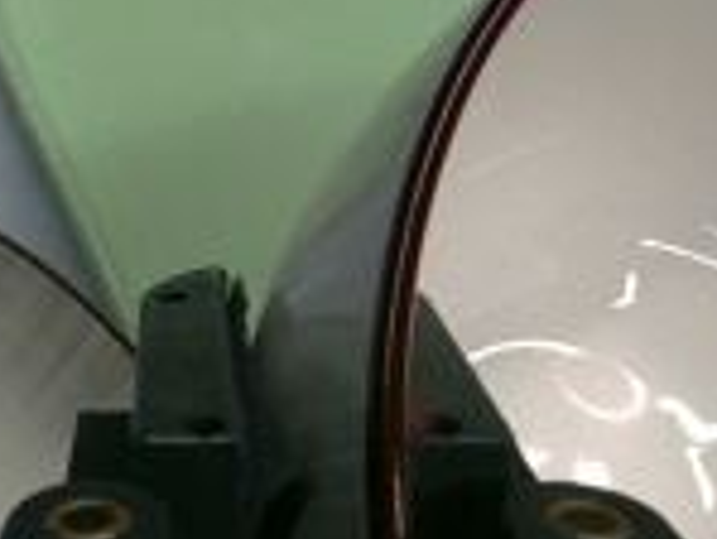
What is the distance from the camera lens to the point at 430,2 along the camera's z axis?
26.2 centimetres

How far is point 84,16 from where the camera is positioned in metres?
0.22

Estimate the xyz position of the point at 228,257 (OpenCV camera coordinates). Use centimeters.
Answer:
(-2.7, -0.2, 21.2)

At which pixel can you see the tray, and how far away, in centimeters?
(214, 21), 23.2 centimeters

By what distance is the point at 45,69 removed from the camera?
0.686 ft

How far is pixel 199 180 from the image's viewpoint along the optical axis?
0.707ft

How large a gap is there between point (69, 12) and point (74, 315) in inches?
3.22

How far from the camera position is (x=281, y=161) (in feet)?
0.74

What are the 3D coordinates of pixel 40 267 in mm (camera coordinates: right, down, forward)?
(-52, 0, 165)

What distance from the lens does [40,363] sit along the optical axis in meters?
0.17

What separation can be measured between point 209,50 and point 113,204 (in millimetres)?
45

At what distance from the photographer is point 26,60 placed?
0.682ft

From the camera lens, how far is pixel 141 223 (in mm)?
206
